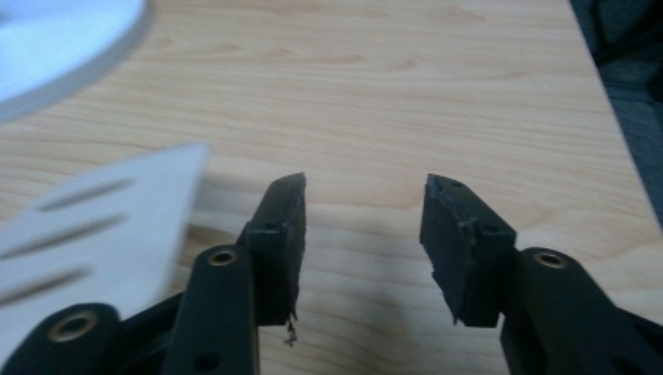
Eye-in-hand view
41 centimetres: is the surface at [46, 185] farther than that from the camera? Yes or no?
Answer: No
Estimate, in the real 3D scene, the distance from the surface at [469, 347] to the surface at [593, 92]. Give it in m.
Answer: Around 0.17 metres
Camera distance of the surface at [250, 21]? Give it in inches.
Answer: Around 10 inches
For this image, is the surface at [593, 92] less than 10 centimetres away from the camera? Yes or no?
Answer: No
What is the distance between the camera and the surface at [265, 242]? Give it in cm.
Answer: Around 7 centimetres
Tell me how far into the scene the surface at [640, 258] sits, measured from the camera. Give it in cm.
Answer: Around 13 centimetres
